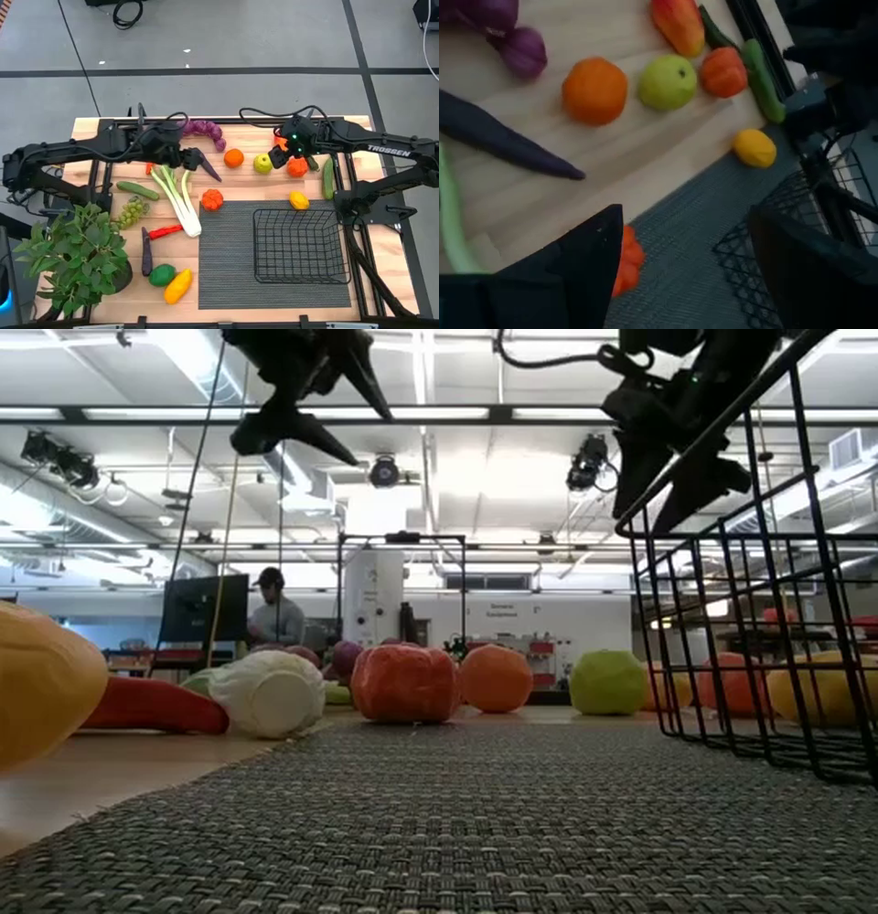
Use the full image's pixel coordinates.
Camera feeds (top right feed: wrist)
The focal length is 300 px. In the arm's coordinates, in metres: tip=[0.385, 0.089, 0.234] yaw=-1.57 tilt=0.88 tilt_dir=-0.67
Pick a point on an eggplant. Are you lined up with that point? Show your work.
Eggplant: pixel (487, 136)
Spot straight below the gripper: (530, 244)
Offset right in the picture ≈ -0.056 m
Offset up in the picture ≈ 0.092 m
Picture right, in the arm's axes = (cos(yaw), sin(yaw)) = (cos(-1.57), sin(-1.57)) = (0.001, -1.000)
Picture up, in the arm's axes = (-sin(yaw), cos(yaw)) = (1.000, 0.001)
Move = offset right × picture right + offset up × picture up = -0.056 × (0.001, -1.000) + 0.092 × (1.000, 0.001) = (0.092, 0.056) m
Target = tip + move = (0.385, 0.089) + (0.092, 0.056) = (0.477, 0.145) m
Length of the move = √(0.092² + 0.056²) = 0.108 m
Lined up (within 0.02 m)? 0.108 ≥ 0.02, so no
